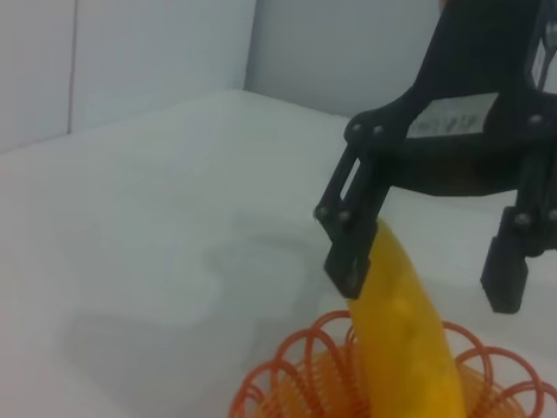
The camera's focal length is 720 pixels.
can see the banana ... 1
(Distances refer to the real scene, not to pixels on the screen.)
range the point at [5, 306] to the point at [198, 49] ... 488 mm
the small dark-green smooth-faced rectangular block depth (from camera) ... no small dark-green smooth-faced rectangular block visible
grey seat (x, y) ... no grey seat in view
